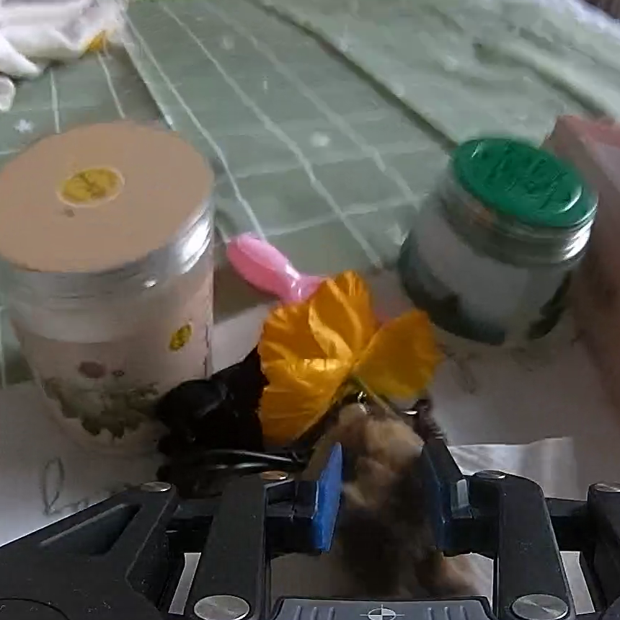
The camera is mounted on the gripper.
[request] Would the tan-lidded jar at column 103, row 250 need a longer hook than the green-lidded jar at column 505, row 236 to pull it in to the camera?
[reply] no
[request] If a waterline drawn on the image rose steadily from its bottom edge, which of the orange fabric flower at column 341, row 358 or the tan-lidded jar at column 103, row 250 would it reach last?
[reply] the tan-lidded jar
[request] If objects in the photo were listed from top to bottom, which of the green-lidded jar at column 505, row 236 or the orange fabric flower at column 341, row 358 would come earlier?
[reply] the green-lidded jar
[request] If I put my fingers on the left side of the green-lidded jar at column 505, row 236, from the camera's view, are they between the green-lidded jar at column 505, row 236 and the orange fabric flower at column 341, row 358?
[reply] yes
[request] To reach the tan-lidded jar at column 103, row 250 starting at the orange fabric flower at column 341, row 358, which would be the wrong way to move in the image, left or right?
[reply] right
[request] If someone named the wrong side of the tan-lidded jar at column 103, row 250 for the green-lidded jar at column 505, row 236 from the camera's view, which side would the error say: right or left?
[reply] left
